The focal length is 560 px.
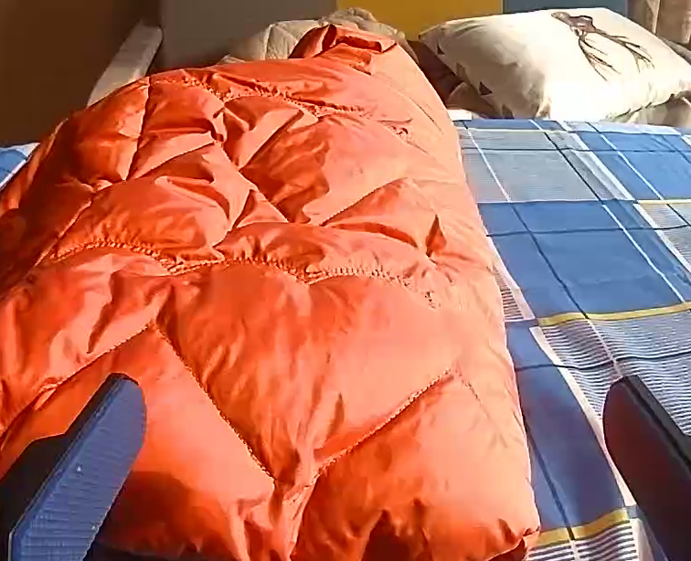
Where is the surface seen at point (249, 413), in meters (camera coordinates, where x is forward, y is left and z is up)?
(0.167, 0.029, -0.040)

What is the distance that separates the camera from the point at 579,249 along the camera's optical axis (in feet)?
1.434

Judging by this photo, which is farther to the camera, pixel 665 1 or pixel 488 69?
pixel 665 1

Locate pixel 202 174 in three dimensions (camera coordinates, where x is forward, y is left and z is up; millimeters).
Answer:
(248, 65, 47)

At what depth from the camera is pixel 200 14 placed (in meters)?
1.047

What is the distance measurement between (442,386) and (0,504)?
0.146 metres

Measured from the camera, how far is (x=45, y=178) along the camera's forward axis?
0.262m

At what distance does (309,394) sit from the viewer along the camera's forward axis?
0.172 meters

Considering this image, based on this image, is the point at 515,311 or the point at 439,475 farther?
the point at 515,311

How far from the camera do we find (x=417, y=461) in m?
0.170

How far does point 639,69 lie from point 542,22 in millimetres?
204

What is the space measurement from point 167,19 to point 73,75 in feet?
1.734

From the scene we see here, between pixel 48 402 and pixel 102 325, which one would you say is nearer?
pixel 48 402

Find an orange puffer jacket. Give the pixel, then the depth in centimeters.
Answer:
(266, 291), 19.7 centimeters

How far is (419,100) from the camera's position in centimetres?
34.3

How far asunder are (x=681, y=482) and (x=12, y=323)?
7.43 inches

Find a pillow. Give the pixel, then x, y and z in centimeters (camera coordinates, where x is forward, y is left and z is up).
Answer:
(558, 63), at (84.4, -35.5, 35.7)

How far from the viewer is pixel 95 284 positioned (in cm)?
18.8

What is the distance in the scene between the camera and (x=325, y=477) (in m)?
0.166
